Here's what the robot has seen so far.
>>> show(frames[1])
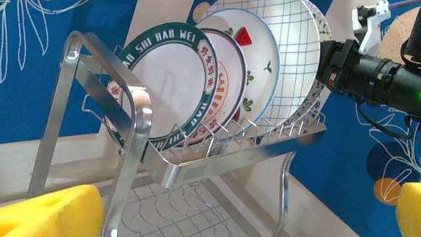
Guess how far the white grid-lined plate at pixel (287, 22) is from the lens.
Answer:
47.1 cm.
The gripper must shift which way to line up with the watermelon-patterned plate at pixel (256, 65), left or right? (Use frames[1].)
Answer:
Right.
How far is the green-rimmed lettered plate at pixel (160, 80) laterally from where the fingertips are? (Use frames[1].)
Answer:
11.5 cm left.
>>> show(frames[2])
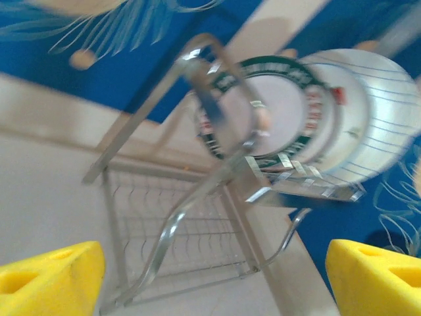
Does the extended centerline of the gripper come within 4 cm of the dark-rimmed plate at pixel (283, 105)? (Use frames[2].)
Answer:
No.
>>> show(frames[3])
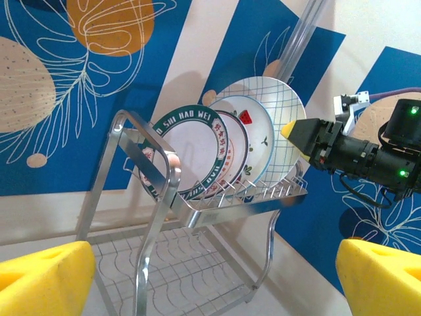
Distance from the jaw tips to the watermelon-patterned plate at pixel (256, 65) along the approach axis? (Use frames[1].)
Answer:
35.0 cm.
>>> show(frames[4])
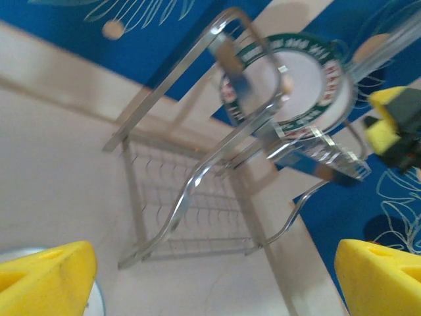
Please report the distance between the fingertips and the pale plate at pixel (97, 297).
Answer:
39.7 cm.
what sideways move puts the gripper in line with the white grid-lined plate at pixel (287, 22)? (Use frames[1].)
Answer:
6.1 cm right.
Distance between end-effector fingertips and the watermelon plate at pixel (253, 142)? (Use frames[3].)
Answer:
40.0 cm.
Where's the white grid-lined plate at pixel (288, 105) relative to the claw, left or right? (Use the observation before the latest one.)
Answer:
Right.
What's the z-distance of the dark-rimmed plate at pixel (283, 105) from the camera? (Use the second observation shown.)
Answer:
35.8 cm.
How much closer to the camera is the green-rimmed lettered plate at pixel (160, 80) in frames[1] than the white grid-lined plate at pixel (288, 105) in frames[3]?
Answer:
7.2 cm.
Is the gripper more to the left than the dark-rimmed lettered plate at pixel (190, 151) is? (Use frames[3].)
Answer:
No.
